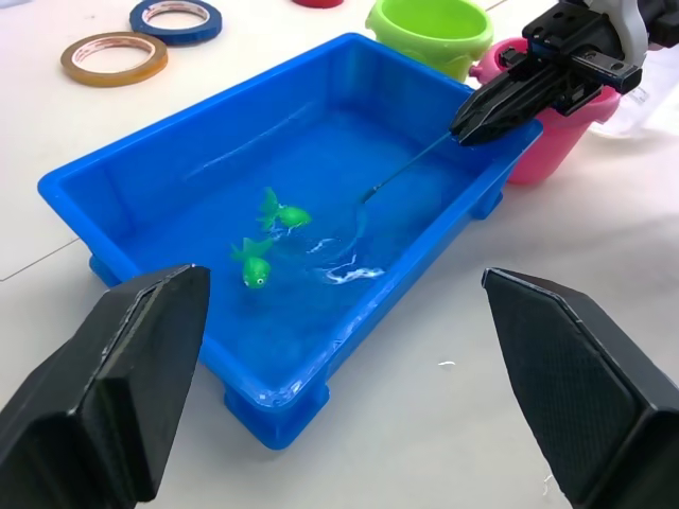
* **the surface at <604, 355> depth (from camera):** 62 mm
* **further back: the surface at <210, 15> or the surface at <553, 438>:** the surface at <210, 15>
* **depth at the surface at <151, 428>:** 64 mm
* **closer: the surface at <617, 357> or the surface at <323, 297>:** the surface at <617, 357>
